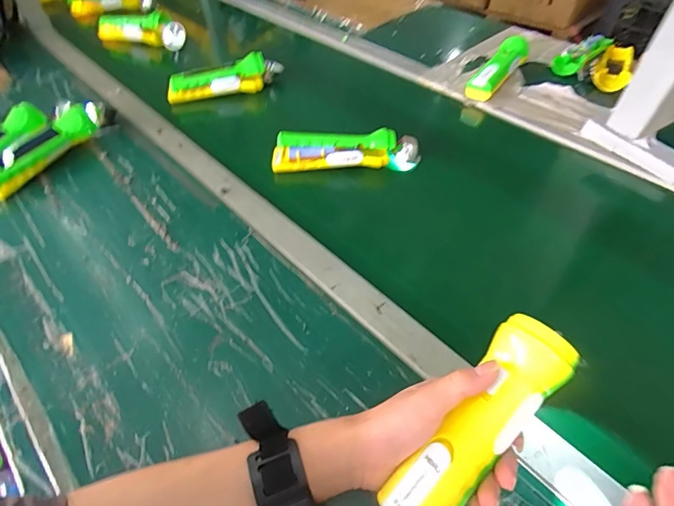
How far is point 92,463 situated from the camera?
0.35 meters

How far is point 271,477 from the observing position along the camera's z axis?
28.3 cm

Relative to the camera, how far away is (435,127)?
0.77 m

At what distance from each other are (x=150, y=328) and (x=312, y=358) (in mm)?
167

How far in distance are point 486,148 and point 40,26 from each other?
1.04 meters

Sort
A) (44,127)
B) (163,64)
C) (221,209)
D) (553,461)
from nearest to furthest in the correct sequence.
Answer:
(553,461) < (221,209) < (44,127) < (163,64)

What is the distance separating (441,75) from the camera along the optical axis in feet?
2.50

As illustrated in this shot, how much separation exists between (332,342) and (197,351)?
13.0cm

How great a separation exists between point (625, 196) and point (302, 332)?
0.60 metres

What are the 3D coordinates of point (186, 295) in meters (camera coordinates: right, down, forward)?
(-0.162, 0.045, 0.445)

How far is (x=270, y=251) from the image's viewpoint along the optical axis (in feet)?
1.57

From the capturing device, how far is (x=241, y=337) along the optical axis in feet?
1.36

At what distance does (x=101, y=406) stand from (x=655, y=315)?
785 millimetres

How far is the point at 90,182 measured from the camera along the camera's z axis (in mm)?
580

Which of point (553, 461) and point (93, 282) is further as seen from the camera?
point (93, 282)

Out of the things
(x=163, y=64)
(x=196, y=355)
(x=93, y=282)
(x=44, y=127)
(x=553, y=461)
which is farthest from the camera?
(x=163, y=64)

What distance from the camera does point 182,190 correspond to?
1.821ft

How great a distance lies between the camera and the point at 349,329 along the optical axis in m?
0.41

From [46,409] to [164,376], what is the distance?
10.2cm

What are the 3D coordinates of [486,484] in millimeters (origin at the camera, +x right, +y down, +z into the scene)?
(96, 149, 273)

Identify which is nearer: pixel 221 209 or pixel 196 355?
pixel 196 355

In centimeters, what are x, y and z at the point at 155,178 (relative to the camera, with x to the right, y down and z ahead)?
(-24.8, -10.3, 56.0)
